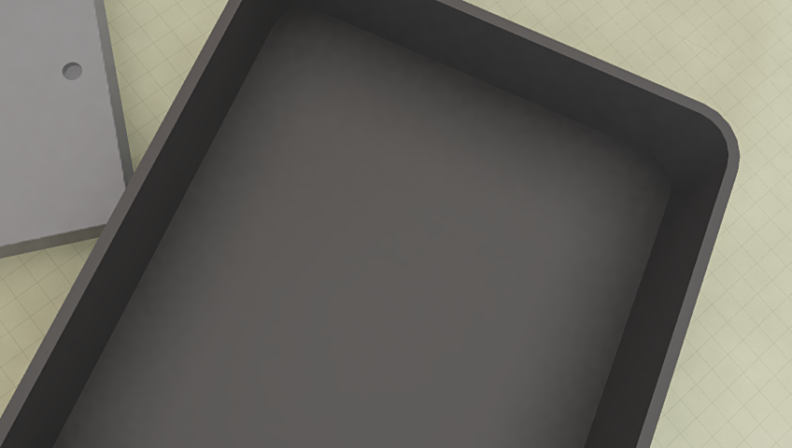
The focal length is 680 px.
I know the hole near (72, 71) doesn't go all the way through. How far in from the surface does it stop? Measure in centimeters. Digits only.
0.4
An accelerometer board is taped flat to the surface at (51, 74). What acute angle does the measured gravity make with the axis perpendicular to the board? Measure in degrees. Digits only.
0
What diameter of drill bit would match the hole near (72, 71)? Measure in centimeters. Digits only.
1.1
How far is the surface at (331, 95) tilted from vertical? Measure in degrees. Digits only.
90
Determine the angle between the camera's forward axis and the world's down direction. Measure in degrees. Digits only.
13
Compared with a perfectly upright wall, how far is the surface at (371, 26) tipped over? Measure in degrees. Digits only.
0
